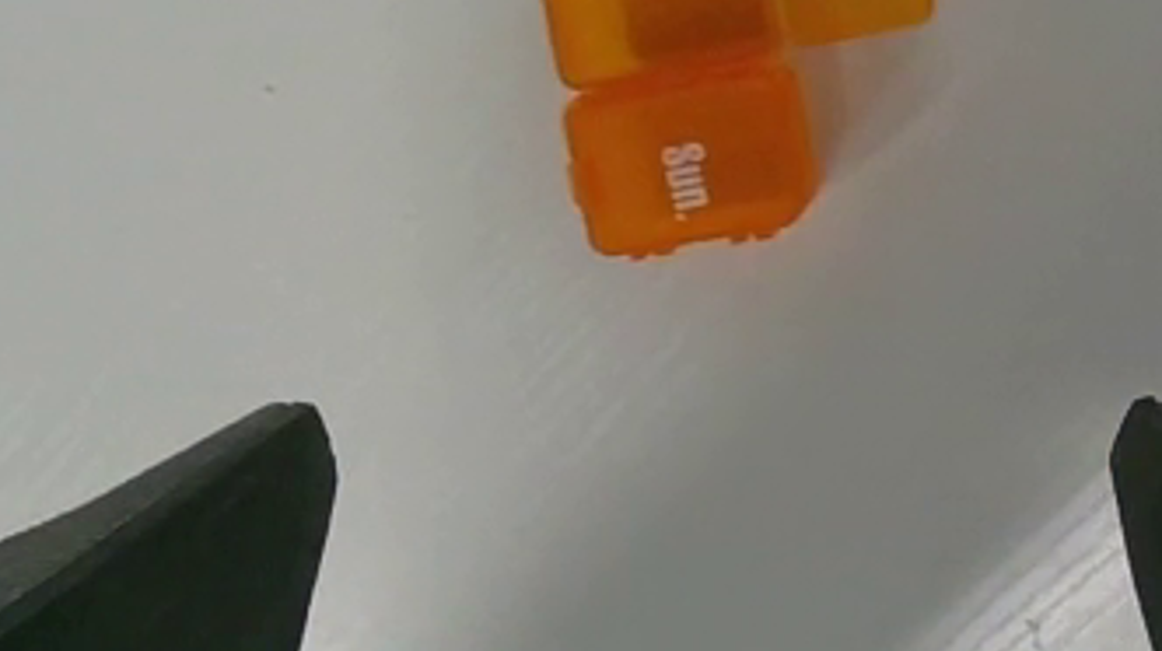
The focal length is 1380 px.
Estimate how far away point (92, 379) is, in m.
0.293
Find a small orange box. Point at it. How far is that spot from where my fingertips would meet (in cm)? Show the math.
Where the fingertips would meet: pixel (718, 433), depth ≈ 14.9 cm
Small orange box: pixel (701, 155), depth ≈ 23.4 cm
Ahead = object depth − fingertip depth = 23.4 − 14.9 = 8.5 cm
Right of the fingertips ≈ -0.4 cm
Down from the fingertips ≈ -3.8 cm
Total distance = √(ahead² + right² + down²) = √(8.5² + (-0.4)² + (-3.8)²) = 9.3 cm
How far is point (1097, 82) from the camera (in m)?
0.239
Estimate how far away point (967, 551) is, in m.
0.258
